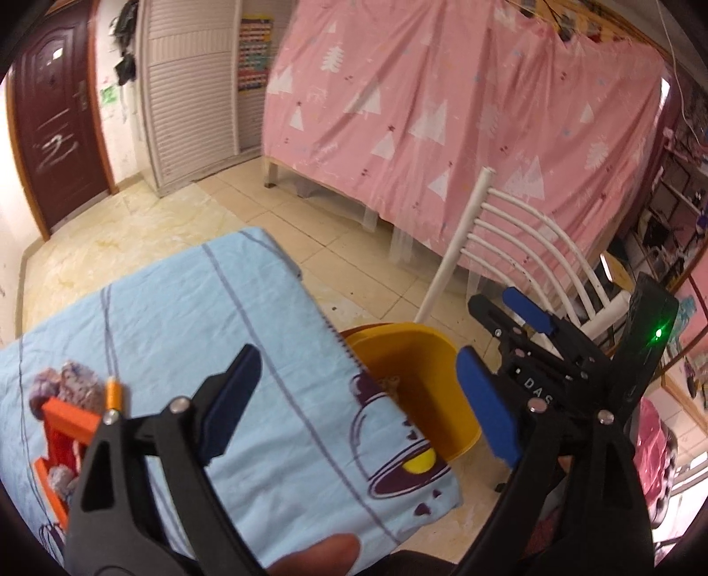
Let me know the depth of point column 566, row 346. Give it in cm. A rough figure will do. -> It's roughly 18 centimeters from the lens.
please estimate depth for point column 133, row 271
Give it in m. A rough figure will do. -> Point column 133, row 271 sits about 1.15 meters away.
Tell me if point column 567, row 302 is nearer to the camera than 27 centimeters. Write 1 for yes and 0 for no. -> 0
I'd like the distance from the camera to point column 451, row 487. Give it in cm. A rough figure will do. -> The depth is 18 centimeters.
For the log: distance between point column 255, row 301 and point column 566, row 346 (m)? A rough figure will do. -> 0.31 meters
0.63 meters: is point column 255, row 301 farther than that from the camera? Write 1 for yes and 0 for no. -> 0
